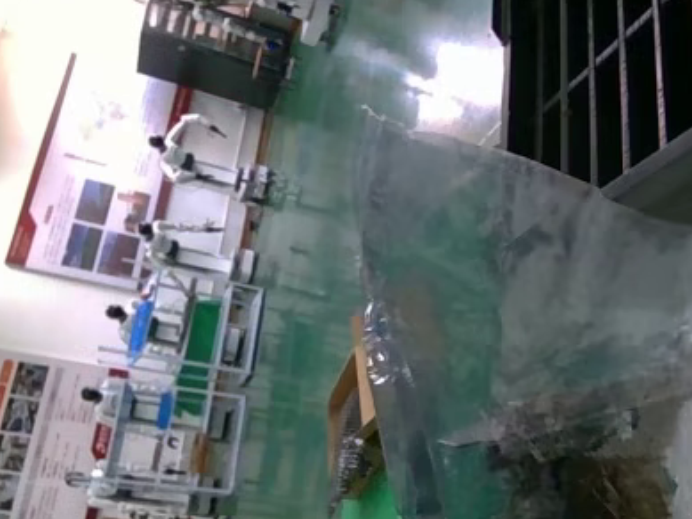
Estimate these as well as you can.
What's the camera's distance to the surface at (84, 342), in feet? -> 23.9 feet
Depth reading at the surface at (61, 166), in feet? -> 25.2 feet
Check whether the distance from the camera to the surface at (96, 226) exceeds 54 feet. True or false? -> false
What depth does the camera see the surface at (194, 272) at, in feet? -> 22.8 feet
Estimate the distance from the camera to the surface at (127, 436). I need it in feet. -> 20.8 feet
